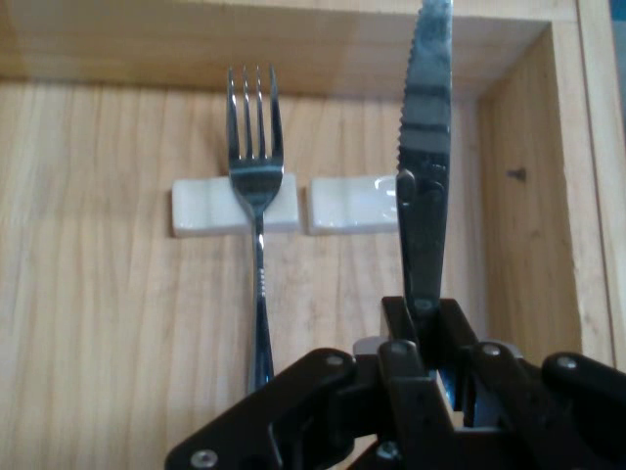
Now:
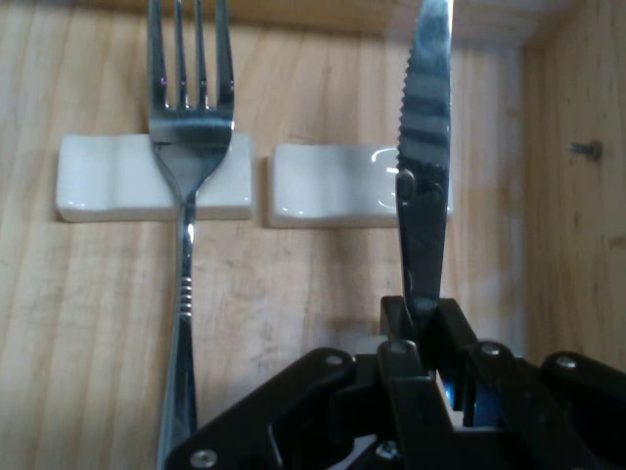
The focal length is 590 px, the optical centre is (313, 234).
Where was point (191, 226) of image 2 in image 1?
[261, 237]
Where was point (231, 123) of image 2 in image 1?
[282, 165]
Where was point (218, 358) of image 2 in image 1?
[281, 323]
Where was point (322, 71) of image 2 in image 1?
[339, 125]
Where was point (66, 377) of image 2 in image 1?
[184, 339]
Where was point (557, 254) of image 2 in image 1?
[504, 244]
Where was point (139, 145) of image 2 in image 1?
[223, 184]
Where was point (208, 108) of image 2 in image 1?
[267, 156]
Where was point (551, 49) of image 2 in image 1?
[497, 103]
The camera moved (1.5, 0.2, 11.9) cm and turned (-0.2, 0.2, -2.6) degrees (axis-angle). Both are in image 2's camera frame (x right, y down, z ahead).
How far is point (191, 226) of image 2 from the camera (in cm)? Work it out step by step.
In image 1: (261, 237)
Lens distortion: small
Without the rotation = (261, 237) rotated by (0.2, -0.2, 2.6) degrees = (259, 233)
Parallax in x = 259 − 191 = 68 px
Pixels from centre = 259 − 313 = -54 px
Depth = (focal length × move right − pixels from centre × move ahead) / parallax = (590 × 1.5 − (-54) × 11.9) / 68 = (885 − (-642.6)) / 68 = 1527.6 / 68 = 22.5 cm
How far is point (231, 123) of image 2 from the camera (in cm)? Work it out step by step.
In image 1: (282, 165)
Lens distortion: small
Without the rotation = (282, 165) rotated by (0.2, -0.2, 2.6) degrees = (283, 162)
Parallax in x = 283 − 231 = 52 px
Pixels from centre = 283 − 313 = -30 px
Depth = (focal length × move right − pixels from centre × move ahead) / parallax = (590 × 1.5 − (-30) × 11.9) / 52 = (885 − (-357)) / 52 = 1242 / 52 = 23.9 cm
